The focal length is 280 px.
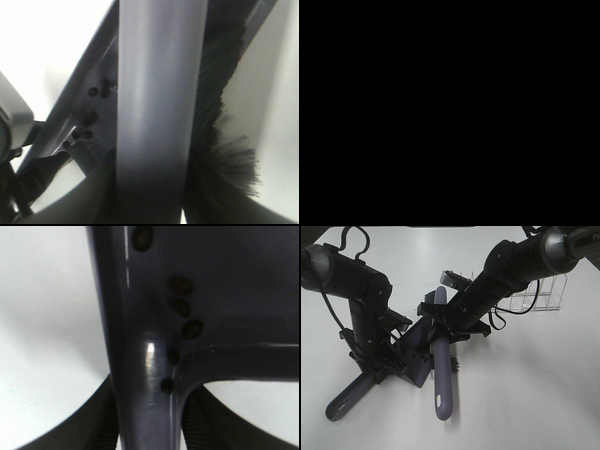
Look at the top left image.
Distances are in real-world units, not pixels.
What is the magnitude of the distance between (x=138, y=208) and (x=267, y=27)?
0.134m

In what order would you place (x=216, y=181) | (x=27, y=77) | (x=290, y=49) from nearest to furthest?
(x=216, y=181) → (x=290, y=49) → (x=27, y=77)

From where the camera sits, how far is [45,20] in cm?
25.2

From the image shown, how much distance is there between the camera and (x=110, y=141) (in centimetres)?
22.8

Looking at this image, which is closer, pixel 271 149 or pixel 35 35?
pixel 271 149

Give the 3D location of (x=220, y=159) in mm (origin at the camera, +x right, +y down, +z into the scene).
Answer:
(50, 31, 195)

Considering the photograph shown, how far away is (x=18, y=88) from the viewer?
0.278 m

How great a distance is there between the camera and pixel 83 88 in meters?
0.234

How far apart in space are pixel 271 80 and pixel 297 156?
49mm

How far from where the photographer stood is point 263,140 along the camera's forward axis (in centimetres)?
18.1

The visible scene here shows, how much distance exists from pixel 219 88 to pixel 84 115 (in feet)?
0.377

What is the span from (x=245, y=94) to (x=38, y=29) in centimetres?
19.0

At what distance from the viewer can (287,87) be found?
0.172 metres

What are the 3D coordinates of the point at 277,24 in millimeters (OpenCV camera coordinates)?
(77, -53, 170)

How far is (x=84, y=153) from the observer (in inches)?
9.33

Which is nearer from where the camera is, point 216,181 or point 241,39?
point 216,181

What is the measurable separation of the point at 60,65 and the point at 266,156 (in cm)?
18.1

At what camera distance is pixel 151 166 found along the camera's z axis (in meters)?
0.100

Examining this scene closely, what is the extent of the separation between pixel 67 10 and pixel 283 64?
0.573 feet

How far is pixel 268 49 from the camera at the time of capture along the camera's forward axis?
6.87 inches

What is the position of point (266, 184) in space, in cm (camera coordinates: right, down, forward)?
(7.5, 4.5, 18.1)

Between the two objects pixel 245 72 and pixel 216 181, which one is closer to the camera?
pixel 216 181

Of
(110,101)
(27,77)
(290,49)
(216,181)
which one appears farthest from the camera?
(27,77)
